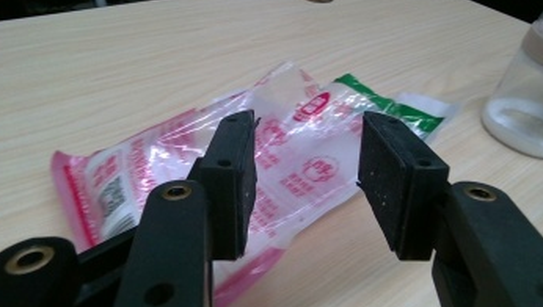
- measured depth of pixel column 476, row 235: 6 cm
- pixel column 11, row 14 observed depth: 133 cm
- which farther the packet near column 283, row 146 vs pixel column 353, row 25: pixel column 353, row 25
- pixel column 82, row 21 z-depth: 42 cm
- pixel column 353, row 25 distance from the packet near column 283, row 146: 32 cm
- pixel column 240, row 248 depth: 9 cm
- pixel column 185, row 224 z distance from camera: 6 cm
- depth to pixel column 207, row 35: 41 cm
